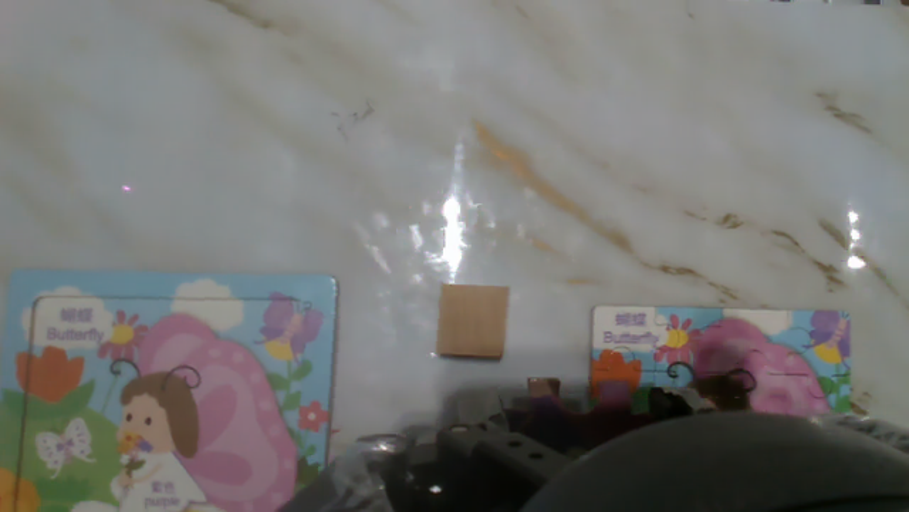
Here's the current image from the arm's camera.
**Tell me the width of the small tan cube in the real world. Tell me briefly.**
Approximately 1.1 inches.

**Estimate the real-world distance between the puzzle at (661,346) and the small tan cube at (472,305). Tell me briefly.**
About 3.7 inches, straight-line.

